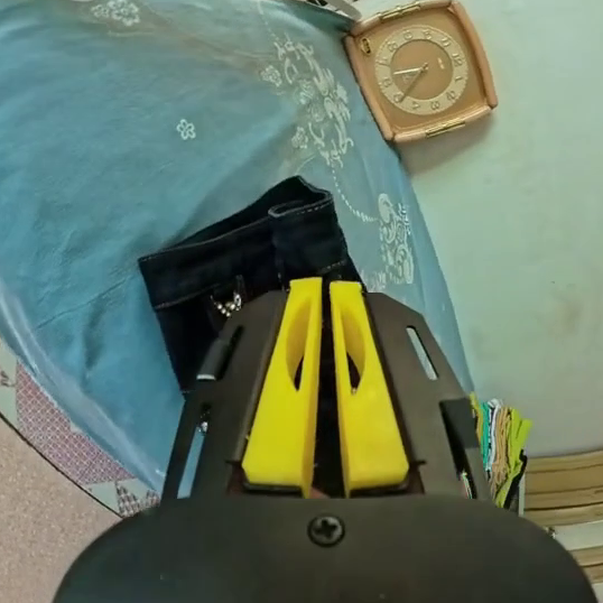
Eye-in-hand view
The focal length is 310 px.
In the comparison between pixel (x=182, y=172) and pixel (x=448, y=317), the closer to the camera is pixel (x=182, y=172).
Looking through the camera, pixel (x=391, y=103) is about 36.8 in away.
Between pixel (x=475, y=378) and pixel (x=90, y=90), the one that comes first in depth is pixel (x=90, y=90).
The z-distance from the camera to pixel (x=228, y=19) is 16.4 in.
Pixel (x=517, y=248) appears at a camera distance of 44.5 in.
